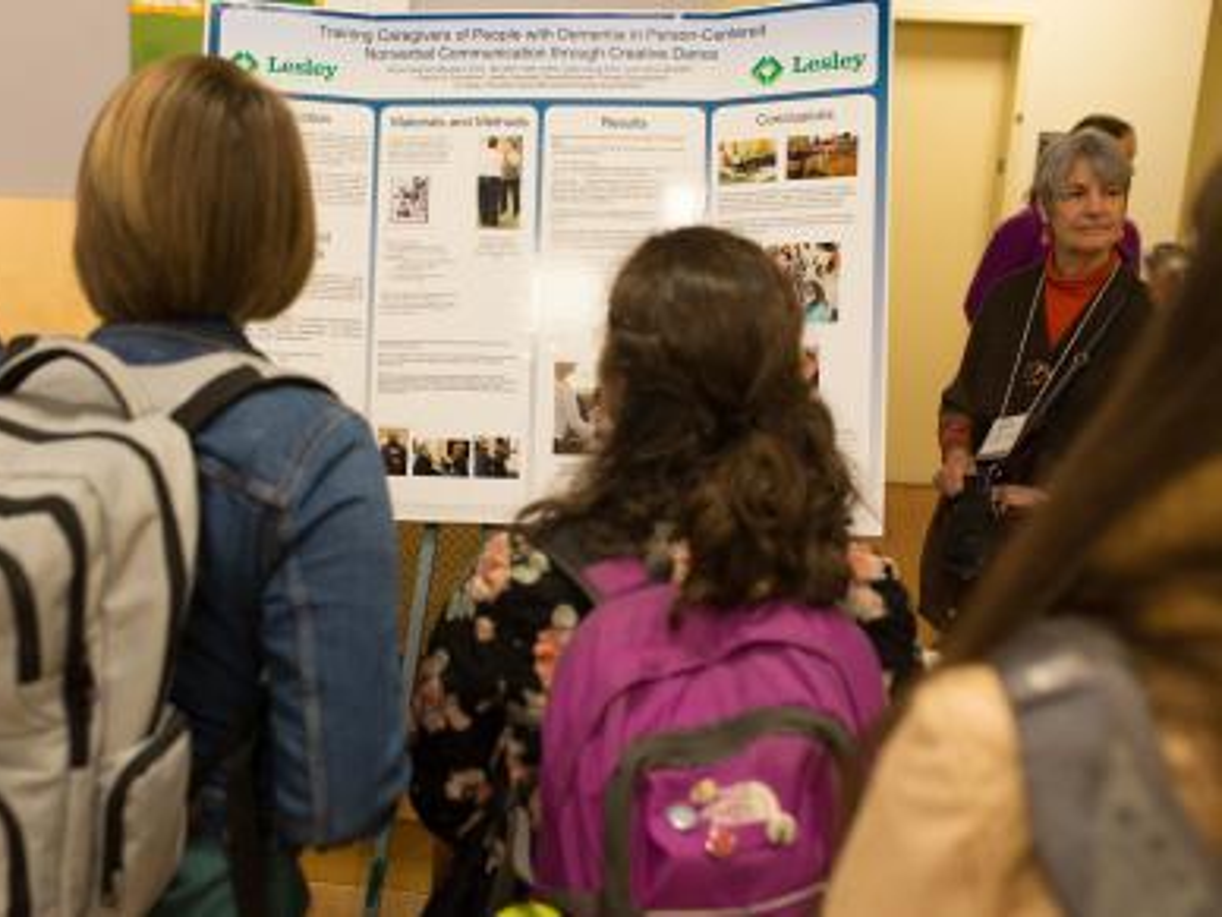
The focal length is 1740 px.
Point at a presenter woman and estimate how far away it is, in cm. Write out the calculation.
Position in the image: (1034, 370)
Edge pixels: (933, 622), (1116, 143)
Size in pixels = sqrt((1116 - 933)^2 + (622 - 143)^2) = 513 px
Real size ≈ 88.2 cm
Distance from the camera = focal length * real size / size in pixels = 1740 * 88.2 / 513 = 299.2 cm
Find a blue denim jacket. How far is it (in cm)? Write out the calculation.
Position in the image: (288, 597)
Edge pixels: (218, 319), (338, 836)
Size in pixels = sqrt((338 - 218)^2 + (836 - 319)^2) = 531 px
Real size ≈ 49.5 cm
Distance from the camera = focal length * real size / size in pixels = 1740 * 49.5 / 531 = 162.2 cm
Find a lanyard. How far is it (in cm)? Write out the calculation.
Position in the image: (1066, 348)
Edge pixels: (999, 417), (1116, 266)
Size in pixels = sqrt((1116 - 999)^2 + (417 - 266)^2) = 191 px
Real size ≈ 32.3 cm
Distance from the camera = focal length * real size / size in pixels = 1740 * 32.3 / 191 = 294.3 cm
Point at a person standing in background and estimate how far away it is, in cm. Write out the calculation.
Position in the image: (1034, 231)
Edge pixels: (965, 307), (1135, 140)
Size in pixels = sqrt((1135 - 965)^2 + (307 - 140)^2) = 238 px
Real size ≈ 54.3 cm
Distance from the camera = focal length * real size / size in pixels = 1740 * 54.3 / 238 = 397.0 cm
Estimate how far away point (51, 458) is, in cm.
153.5
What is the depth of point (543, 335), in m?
2.746
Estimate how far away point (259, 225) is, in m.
1.655
